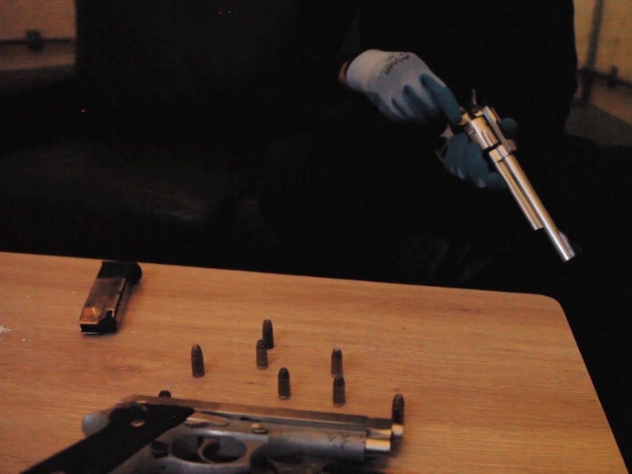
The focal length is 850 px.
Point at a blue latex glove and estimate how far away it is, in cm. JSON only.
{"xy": [402, 87], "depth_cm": 113.9}
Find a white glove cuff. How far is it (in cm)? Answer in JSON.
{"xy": [365, 68], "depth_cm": 118.4}
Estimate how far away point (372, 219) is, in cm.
123.8
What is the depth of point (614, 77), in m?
1.237
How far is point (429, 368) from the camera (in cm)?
80.9
